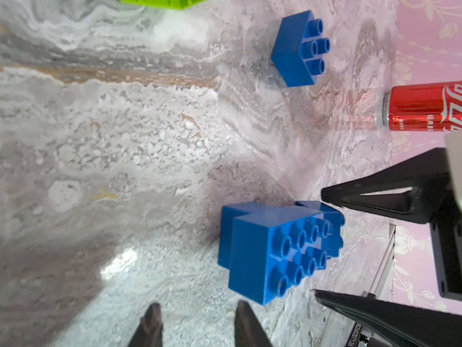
> If someone wants to set a spoon beside the square blue lego brick at column 302, row 45 on the same side as the gripper, which side, left or right, in the camera's view should they use?
left
> To drag the square blue lego brick at column 302, row 45 away from the centre of the photo, which way should it be pulled, left or right?
right
> If the robot collected items in top-down order as shown in the photo, which of the small blue brick at column 331, row 246 or the square blue lego brick at column 302, row 45 would be collected earlier?
the square blue lego brick
